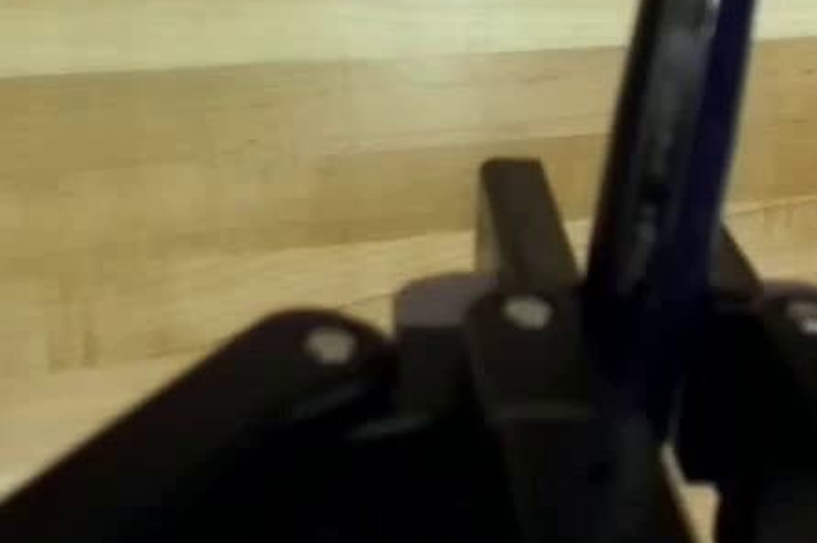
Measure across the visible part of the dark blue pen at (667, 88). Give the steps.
Actual size ≈ 1.1 cm
Opposite edges: (622, 81), (740, 101)
Apparent size = sqrt((740 - 622)^2 + (101 - 81)^2) = 120 px
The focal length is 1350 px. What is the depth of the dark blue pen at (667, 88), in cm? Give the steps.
Depth = focal length * actual size / apparent size = 1350 * 1.1 / 120 = 12.4 cm
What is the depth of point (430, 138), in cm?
38.6
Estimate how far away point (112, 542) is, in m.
0.093
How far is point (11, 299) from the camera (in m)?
0.348
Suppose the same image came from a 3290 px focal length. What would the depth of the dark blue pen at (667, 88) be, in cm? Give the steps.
Depth = focal length * actual size / apparent size = 3290 * 1.1 / 120 = 30.2 cm
